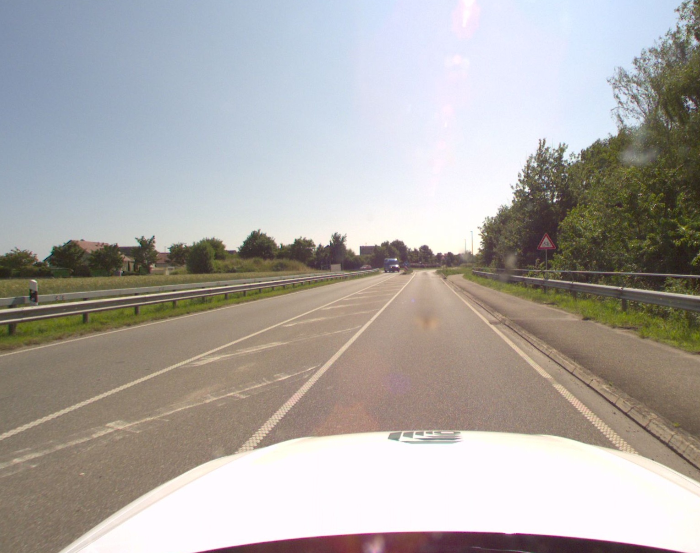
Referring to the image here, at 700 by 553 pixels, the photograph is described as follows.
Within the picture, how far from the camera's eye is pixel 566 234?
820 inches

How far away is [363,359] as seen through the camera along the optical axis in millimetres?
7345

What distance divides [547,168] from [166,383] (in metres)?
30.5

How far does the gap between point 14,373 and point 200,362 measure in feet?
8.09

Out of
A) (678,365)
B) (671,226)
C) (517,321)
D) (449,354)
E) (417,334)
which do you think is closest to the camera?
(678,365)

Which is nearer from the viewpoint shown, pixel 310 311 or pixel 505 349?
pixel 505 349

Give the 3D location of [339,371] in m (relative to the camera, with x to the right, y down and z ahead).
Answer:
(-0.11, 1.37, 6.69)

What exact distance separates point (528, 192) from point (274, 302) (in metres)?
20.6

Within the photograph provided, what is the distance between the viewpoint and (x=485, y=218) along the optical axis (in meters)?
48.2

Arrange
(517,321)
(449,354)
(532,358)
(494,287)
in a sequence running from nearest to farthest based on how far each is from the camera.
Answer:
(532,358) → (449,354) → (517,321) → (494,287)

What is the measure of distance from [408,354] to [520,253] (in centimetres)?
2160

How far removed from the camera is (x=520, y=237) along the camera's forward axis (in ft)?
96.1

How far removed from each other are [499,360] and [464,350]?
1.01 metres

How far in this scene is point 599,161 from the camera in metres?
31.9

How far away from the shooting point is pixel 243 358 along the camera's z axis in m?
7.78

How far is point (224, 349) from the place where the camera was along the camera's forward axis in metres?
8.78

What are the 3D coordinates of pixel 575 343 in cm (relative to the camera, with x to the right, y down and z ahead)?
(397, 117, 733)

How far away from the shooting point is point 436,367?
257 inches

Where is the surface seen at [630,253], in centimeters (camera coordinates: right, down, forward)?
(938, -76, 1356)

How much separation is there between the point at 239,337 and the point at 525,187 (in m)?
29.9

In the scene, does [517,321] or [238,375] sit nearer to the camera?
[238,375]

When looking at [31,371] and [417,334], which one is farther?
[417,334]

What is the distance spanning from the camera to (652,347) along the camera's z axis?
686cm
